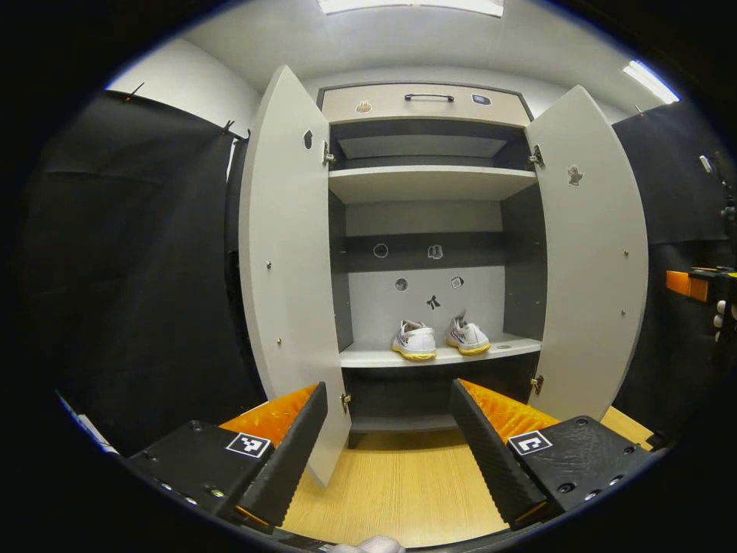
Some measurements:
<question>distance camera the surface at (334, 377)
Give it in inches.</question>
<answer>17.9 inches</answer>
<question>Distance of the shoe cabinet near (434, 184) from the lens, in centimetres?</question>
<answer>51.7 centimetres</answer>
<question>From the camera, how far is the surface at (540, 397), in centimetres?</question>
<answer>40.3 centimetres</answer>
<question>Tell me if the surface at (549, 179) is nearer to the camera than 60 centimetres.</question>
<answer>Yes</answer>
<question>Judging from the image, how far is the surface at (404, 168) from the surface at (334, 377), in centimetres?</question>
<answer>49.1 centimetres</answer>
